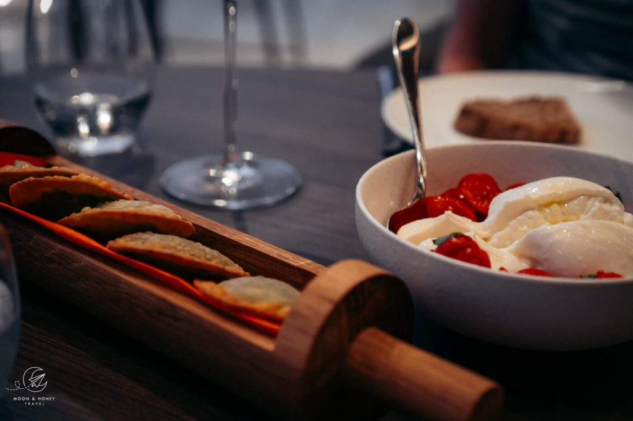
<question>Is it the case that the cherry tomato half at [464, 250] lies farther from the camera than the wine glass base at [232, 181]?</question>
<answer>No.</answer>
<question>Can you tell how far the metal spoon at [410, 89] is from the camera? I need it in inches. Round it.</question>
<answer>23 in.</answer>
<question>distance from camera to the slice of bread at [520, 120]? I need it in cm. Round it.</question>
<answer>77 cm.</answer>
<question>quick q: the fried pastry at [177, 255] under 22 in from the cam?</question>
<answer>Yes.</answer>
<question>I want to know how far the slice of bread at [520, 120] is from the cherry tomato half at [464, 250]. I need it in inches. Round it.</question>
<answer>14 in.</answer>
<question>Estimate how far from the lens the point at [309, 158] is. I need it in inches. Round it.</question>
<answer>27 in.</answer>
